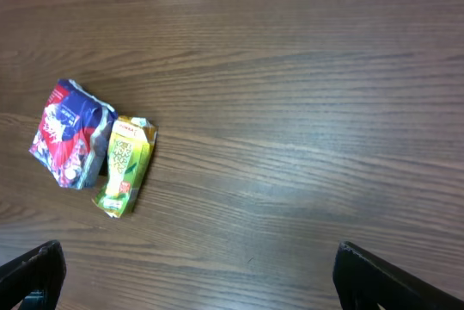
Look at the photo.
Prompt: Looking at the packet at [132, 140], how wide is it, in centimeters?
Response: 4.9 cm or so.

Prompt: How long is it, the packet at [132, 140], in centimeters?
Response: About 13.9 cm, I think.

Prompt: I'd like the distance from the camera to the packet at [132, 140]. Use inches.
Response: Roughly 15.1 in.

